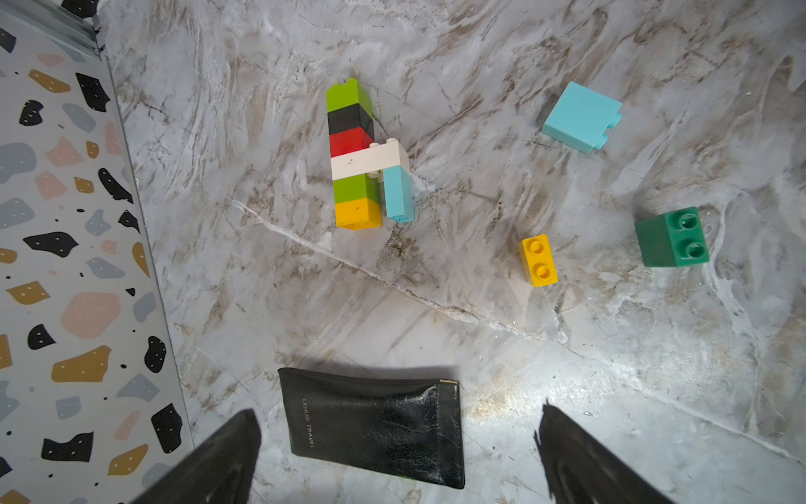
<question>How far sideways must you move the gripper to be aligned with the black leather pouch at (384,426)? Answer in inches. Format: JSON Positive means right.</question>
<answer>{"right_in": -0.5}</answer>
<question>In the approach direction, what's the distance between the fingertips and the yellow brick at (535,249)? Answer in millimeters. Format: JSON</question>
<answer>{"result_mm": 117}</answer>
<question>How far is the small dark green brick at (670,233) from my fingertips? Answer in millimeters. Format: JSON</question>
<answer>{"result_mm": 197}</answer>
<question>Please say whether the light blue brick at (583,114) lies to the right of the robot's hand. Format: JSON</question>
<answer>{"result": true}</answer>
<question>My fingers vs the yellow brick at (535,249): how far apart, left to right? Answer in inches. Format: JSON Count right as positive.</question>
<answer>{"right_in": 3.8}</answer>
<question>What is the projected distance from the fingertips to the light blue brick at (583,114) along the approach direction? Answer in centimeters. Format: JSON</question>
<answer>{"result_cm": 16.8}</answer>
